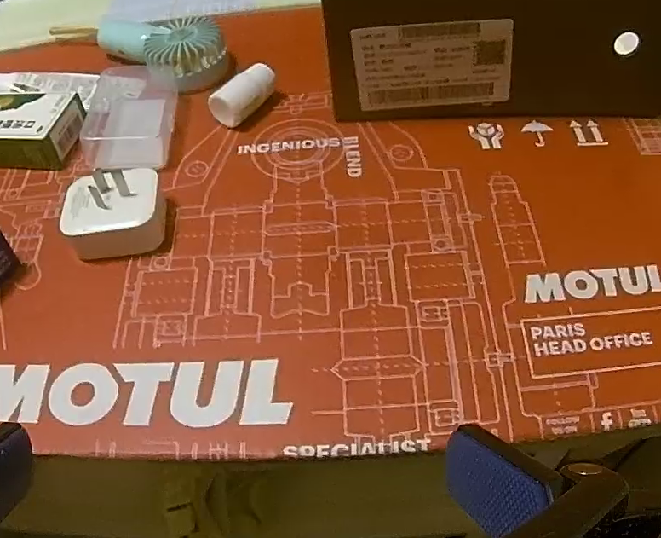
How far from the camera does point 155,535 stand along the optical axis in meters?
0.637

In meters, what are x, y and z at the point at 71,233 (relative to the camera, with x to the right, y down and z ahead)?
(-0.147, -0.021, 0.343)

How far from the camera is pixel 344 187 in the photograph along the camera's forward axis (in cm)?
38.7

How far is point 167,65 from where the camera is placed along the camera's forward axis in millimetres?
438

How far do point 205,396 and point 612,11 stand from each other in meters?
0.328

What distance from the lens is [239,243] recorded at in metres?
0.365

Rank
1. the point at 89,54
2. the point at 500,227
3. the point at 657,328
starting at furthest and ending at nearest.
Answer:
the point at 89,54 > the point at 500,227 > the point at 657,328

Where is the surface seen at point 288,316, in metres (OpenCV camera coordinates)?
(-0.022, 0.025, 0.333)

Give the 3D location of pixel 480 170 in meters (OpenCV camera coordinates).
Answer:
(0.095, -0.061, 0.390)

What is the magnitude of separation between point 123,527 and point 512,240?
1.748 feet

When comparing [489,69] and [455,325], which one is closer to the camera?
[455,325]

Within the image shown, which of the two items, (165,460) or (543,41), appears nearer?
(165,460)

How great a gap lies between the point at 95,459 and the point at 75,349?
6.7 centimetres

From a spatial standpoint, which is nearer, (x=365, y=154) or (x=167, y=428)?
(x=167, y=428)

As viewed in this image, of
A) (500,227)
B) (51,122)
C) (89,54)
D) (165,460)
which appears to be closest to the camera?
(165,460)

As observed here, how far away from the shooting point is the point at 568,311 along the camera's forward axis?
32.5 cm

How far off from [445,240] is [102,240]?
0.195 metres

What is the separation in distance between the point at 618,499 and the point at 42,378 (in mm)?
306

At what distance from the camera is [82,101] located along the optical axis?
1.487 ft

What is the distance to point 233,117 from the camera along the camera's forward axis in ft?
1.369

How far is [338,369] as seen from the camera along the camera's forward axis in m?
0.312

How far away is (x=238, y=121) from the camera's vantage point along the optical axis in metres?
0.422

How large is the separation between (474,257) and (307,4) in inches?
11.92
